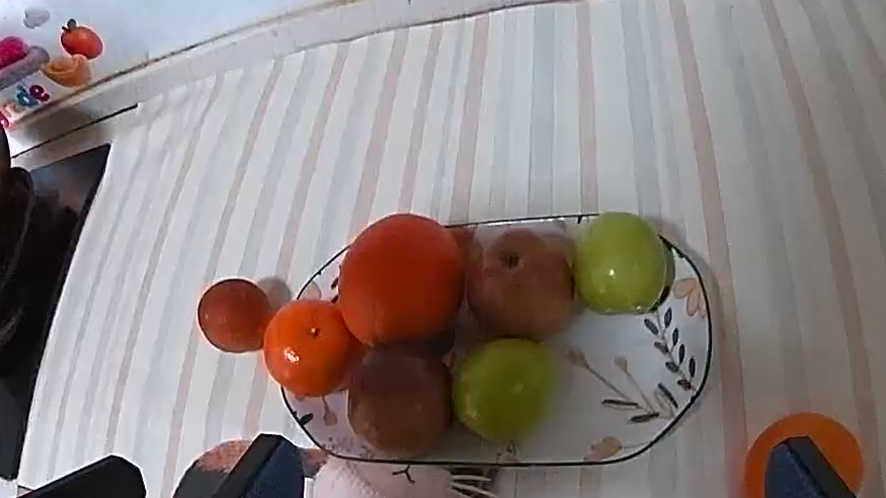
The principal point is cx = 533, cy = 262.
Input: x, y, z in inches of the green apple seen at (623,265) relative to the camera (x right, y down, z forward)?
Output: (2.0, -0.1, 13.5)
